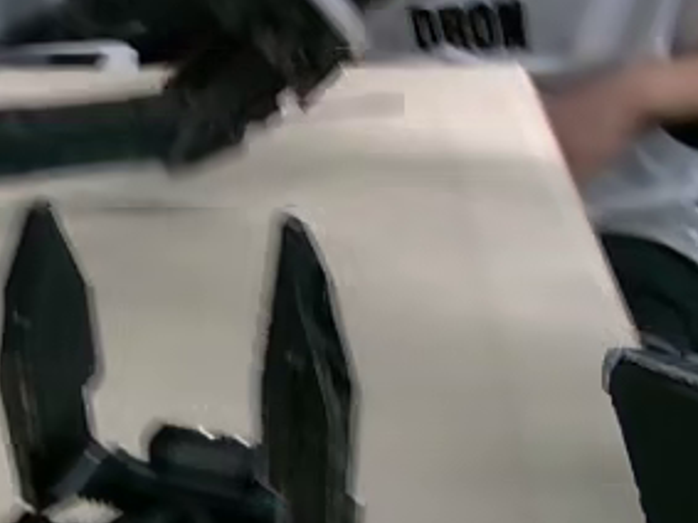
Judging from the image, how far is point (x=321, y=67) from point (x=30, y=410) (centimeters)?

30.3 cm.

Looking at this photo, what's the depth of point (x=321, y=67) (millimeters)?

477 mm.

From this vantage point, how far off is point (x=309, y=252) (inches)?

7.1 in.

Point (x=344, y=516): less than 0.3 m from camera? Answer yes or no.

Yes.

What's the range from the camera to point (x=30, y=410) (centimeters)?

20.7 cm.

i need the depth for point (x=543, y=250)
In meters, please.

0.462 m.

